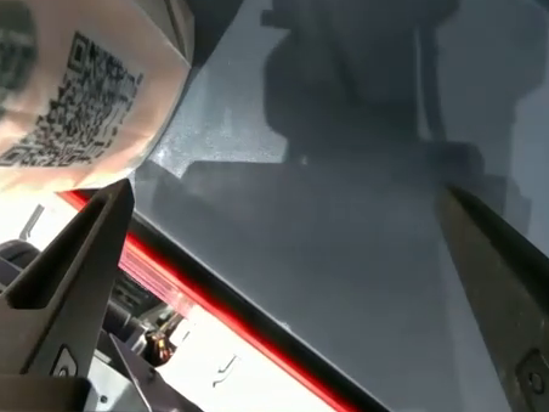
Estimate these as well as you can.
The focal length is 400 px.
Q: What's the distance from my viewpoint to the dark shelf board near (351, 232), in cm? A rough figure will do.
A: 14 cm.
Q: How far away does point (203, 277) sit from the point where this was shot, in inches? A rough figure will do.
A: 6 in.
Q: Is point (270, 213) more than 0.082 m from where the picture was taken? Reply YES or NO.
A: YES.
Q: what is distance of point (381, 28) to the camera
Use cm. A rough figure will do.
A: 13 cm.
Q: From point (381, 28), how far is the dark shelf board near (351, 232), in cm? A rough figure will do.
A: 7 cm.
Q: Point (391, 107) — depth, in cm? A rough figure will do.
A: 13 cm.
